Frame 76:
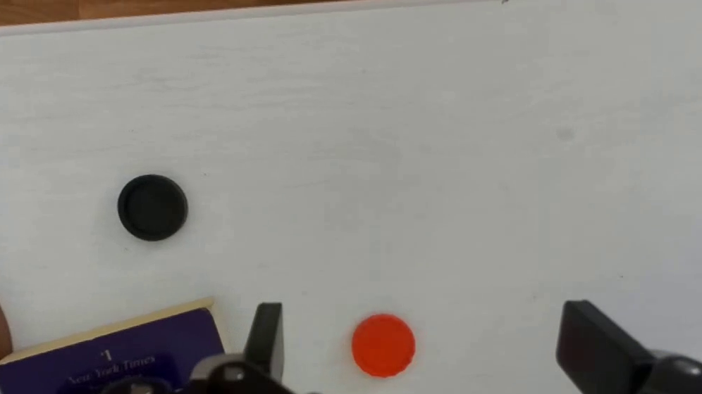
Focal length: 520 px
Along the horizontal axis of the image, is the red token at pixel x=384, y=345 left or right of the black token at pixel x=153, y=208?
right

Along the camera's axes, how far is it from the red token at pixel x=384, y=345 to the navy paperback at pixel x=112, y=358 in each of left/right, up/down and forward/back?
12.4 cm to the left, 0.0 cm down, 3.0 cm back

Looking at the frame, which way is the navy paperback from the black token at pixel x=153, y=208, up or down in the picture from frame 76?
down

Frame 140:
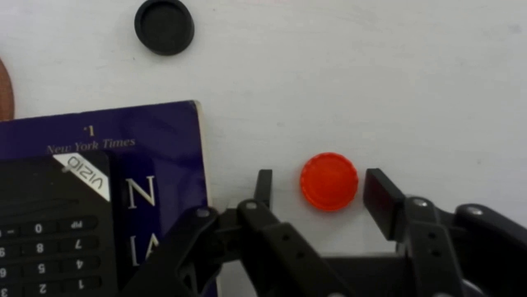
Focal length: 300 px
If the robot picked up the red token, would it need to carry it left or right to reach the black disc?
left

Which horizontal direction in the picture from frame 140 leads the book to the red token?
right

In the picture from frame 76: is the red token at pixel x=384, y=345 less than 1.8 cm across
no

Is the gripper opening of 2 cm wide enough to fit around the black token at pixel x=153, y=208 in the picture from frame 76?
no

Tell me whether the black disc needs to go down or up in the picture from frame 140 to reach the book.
down

